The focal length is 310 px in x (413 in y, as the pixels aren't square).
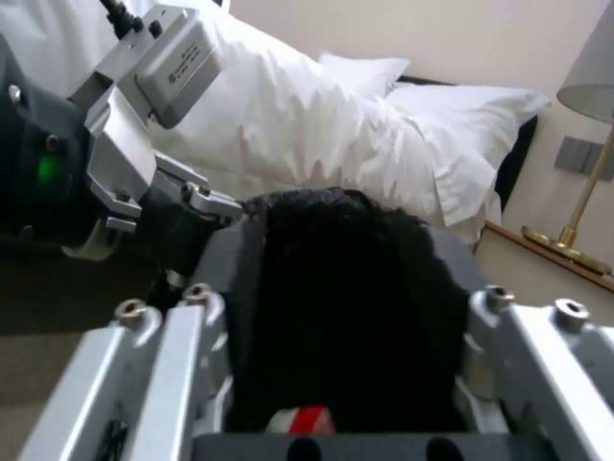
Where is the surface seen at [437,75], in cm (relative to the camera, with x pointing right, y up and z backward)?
(68.6, 61.7, -163.0)

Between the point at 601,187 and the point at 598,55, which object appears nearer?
the point at 598,55

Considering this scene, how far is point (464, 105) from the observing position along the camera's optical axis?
1.291 metres

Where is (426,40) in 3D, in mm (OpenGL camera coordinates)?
(648, 783, -1688)

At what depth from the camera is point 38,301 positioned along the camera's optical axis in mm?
569

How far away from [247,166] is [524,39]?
1416 millimetres

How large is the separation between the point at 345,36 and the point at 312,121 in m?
1.750

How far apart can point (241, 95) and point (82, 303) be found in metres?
0.453

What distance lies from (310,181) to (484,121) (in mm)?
950

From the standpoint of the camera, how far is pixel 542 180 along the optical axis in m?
1.253

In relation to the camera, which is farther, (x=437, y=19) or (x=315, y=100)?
(x=437, y=19)

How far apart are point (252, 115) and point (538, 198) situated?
126.5 centimetres

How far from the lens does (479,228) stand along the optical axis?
0.953 m

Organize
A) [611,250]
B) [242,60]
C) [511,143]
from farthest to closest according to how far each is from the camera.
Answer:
1. [511,143]
2. [611,250]
3. [242,60]

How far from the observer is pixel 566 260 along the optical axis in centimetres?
84.1

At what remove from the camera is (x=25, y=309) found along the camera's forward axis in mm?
565

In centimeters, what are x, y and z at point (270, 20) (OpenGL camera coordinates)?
(-24.7, 104.8, -204.3)

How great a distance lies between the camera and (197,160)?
485 mm

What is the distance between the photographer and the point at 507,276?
0.946m

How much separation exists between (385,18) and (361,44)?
19.7 cm

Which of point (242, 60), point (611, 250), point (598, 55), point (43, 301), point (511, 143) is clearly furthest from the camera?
point (511, 143)

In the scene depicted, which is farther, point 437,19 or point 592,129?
point 437,19

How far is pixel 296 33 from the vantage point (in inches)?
86.11
